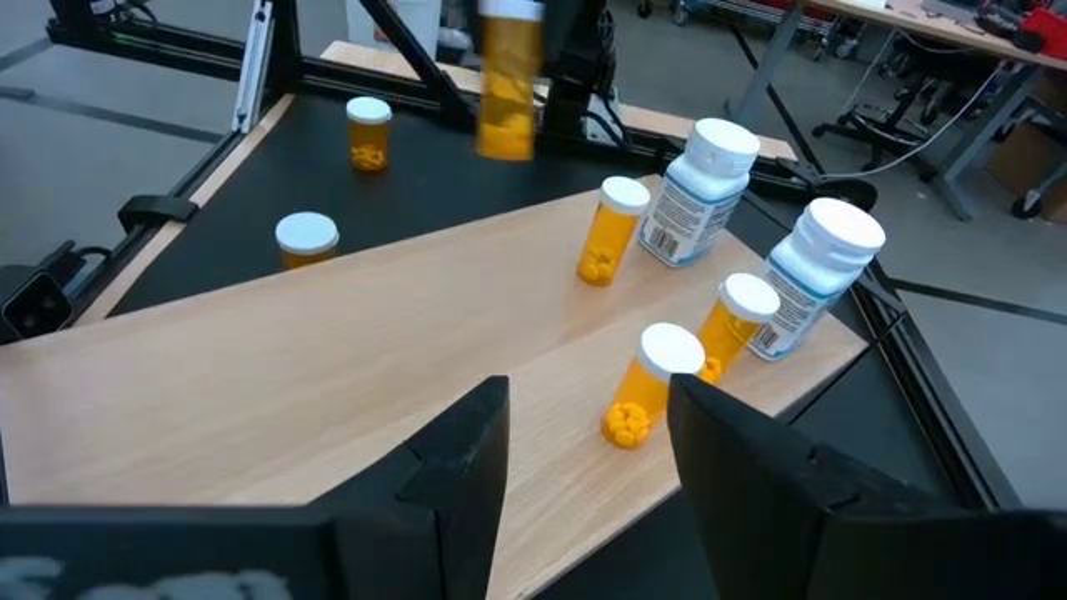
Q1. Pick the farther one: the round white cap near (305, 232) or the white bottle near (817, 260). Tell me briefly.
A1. It's the round white cap.

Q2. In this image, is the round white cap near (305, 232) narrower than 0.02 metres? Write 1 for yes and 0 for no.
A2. 0

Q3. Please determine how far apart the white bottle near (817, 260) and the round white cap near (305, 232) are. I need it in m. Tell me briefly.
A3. The distance is about 0.356 metres.

